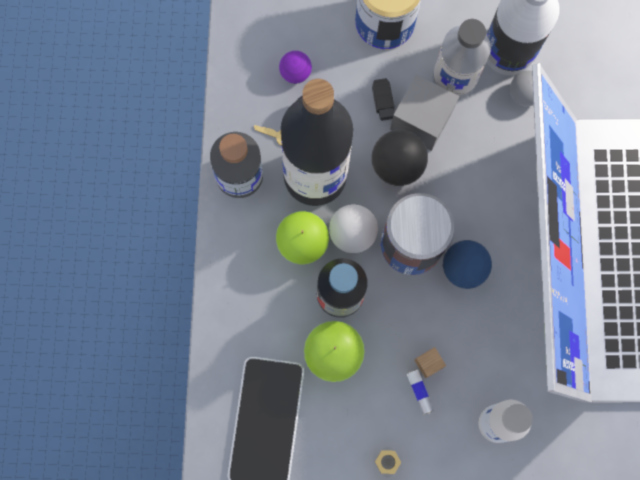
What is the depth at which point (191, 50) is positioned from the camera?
210.9cm

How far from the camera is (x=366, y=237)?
1310 millimetres

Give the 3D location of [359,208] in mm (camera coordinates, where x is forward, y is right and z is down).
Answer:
(1317, 45, -36)

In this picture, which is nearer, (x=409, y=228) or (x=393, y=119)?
(x=409, y=228)

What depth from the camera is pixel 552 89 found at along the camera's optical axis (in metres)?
1.251

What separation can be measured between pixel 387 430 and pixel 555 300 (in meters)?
0.272

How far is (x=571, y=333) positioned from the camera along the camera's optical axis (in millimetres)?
1229

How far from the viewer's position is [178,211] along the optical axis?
204.8cm

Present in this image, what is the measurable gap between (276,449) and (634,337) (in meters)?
0.434

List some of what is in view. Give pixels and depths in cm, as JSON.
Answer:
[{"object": "ball", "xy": [353, 228], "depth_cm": 130.4}, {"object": "plug", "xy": [383, 99], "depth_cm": 137.6}]

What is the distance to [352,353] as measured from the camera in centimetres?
127.3

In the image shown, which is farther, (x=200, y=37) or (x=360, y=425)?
(x=200, y=37)

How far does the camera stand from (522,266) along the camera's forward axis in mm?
1355

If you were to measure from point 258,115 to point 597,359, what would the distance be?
1.621 ft

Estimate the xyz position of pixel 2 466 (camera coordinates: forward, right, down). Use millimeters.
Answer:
(1955, -542, 387)

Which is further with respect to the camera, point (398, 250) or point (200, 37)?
point (200, 37)

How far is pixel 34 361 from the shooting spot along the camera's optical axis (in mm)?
1991

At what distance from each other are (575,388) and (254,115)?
49.7cm
